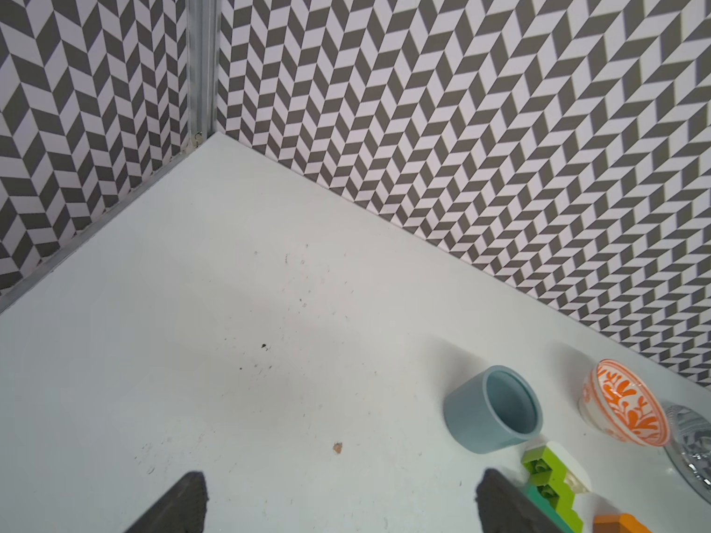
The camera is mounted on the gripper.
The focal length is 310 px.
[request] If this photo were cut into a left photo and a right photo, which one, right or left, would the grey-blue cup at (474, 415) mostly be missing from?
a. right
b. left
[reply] b
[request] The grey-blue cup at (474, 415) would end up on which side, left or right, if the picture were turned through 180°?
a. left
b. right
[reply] a
